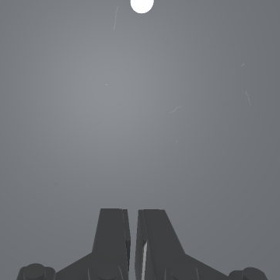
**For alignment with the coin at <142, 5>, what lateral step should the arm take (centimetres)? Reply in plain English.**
Lining my fingers up with the coin at <142, 5> takes a sideways move of 2.6 cm to the right.

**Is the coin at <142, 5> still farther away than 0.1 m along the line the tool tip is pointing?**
Yes.

